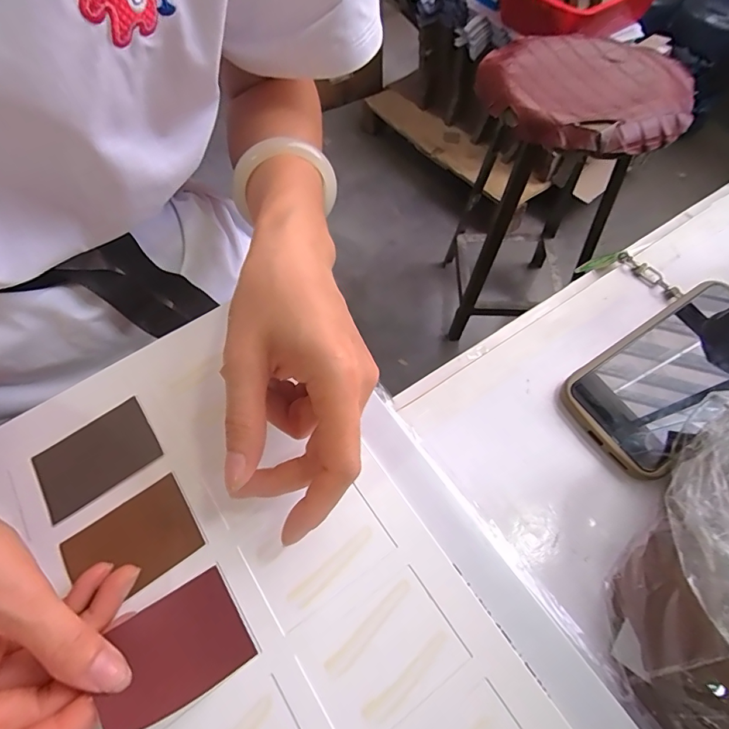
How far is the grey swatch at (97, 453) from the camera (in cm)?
26.6
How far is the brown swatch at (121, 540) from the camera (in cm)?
23.6
